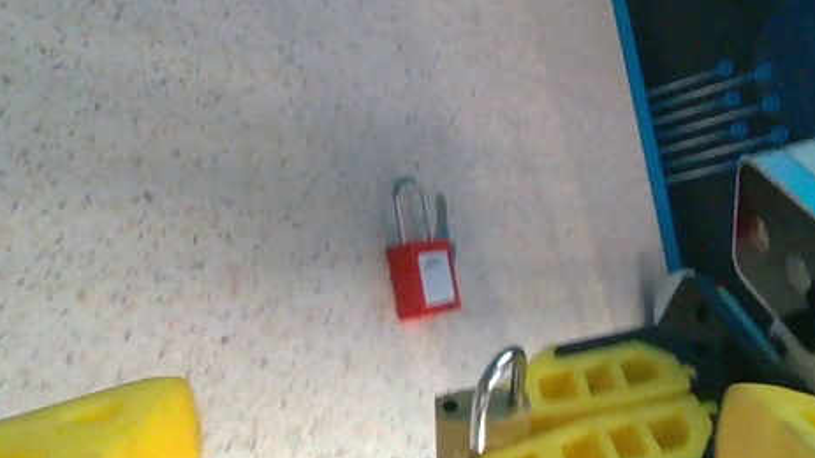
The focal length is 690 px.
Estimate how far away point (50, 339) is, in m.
0.262
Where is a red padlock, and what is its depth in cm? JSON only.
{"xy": [421, 265], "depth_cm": 40.6}
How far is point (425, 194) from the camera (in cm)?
45.7
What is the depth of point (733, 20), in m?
0.790
